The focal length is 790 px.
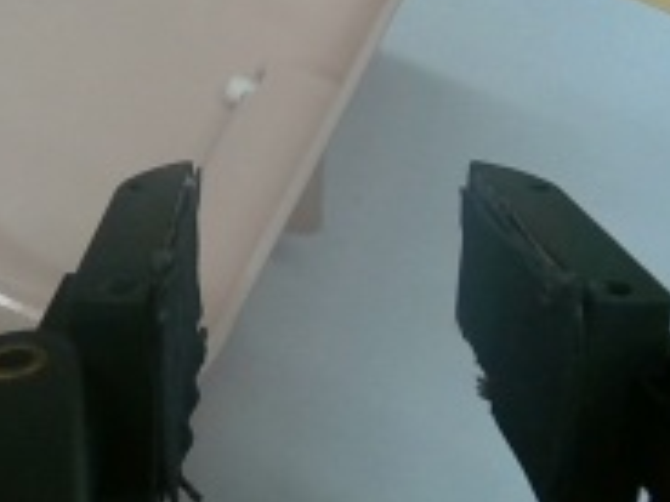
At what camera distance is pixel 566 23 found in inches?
10.43

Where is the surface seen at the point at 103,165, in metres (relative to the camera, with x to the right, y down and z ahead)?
(-0.048, -0.018, 0.159)

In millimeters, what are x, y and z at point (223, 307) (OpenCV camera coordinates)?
(-18, 9, 129)

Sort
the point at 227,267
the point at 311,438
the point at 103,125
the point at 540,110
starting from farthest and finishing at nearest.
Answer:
the point at 540,110
the point at 311,438
the point at 103,125
the point at 227,267

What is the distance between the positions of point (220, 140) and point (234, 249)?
0.03 meters

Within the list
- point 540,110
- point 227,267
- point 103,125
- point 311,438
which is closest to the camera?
point 227,267

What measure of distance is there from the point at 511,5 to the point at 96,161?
16.6 centimetres

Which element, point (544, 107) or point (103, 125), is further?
point (544, 107)

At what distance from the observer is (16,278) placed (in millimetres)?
154

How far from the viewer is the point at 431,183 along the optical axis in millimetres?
253

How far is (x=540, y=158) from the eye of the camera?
0.836ft

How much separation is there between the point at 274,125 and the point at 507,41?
5.35 inches

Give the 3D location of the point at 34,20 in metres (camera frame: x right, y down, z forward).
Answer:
(-0.068, -0.052, 0.170)

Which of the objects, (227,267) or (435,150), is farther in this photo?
(435,150)

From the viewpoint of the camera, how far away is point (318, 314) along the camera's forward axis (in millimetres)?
244

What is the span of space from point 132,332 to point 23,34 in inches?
4.83

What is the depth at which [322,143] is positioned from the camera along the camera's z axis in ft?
0.46

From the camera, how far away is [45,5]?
0.17 metres

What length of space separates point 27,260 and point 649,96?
199 millimetres

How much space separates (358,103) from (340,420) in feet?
0.33

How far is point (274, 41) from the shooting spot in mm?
167

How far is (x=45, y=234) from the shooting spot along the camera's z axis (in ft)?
0.51
